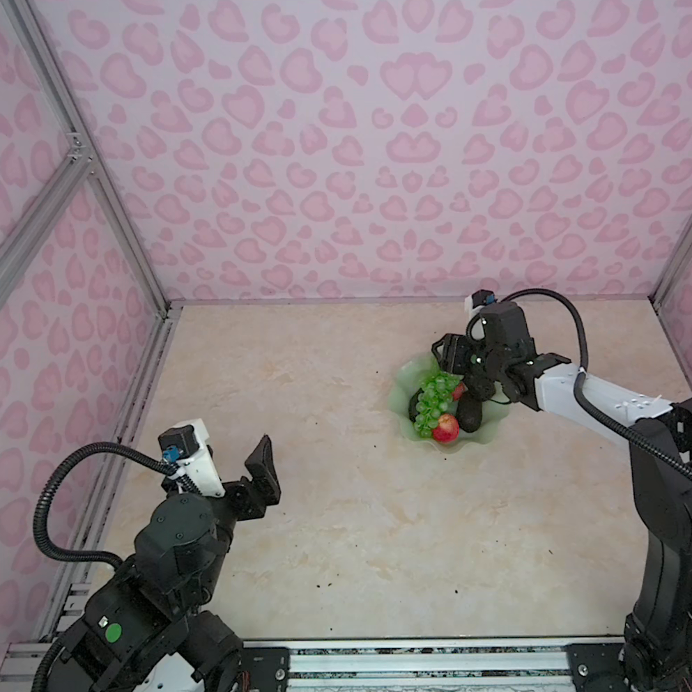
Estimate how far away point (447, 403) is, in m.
0.95
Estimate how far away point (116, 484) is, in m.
0.97
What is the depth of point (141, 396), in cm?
109.5
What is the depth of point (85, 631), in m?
0.48
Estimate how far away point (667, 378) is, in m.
1.08
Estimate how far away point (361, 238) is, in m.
1.14
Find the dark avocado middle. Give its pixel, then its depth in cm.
(469, 413), 96.8 cm
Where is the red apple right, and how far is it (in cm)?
(447, 429), 96.1 cm
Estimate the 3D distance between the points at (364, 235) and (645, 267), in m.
0.65
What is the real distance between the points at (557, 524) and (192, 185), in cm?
93.2
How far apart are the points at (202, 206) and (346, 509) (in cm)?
66.8
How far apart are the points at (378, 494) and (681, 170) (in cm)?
84.8
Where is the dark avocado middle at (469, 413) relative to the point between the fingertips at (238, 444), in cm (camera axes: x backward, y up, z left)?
-27.2, 0.6, -35.3
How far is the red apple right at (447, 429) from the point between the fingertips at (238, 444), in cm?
41.0
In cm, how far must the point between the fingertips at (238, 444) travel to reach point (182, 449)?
14.2
